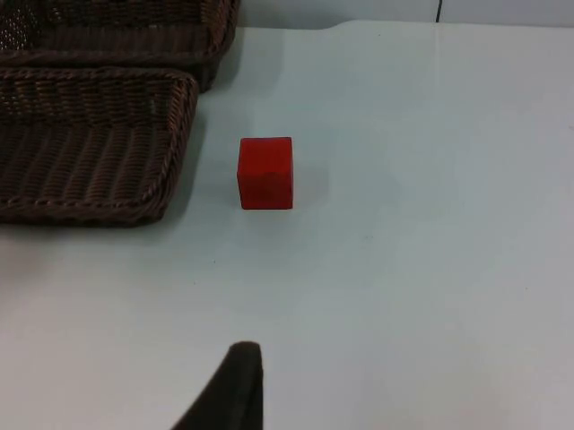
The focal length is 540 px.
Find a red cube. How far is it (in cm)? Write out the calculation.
Location: (266, 173)
Endpoints: (265, 138), (265, 209)
Size in pixels = 209 - 138 = 71 px
Actual size ≈ 6.6 cm
Depth = focal length · actual size / size in pixels = 540 · 6.6 / 71 = 50.2 cm
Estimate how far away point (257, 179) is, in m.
0.486
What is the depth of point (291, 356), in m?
0.421
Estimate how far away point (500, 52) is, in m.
0.671
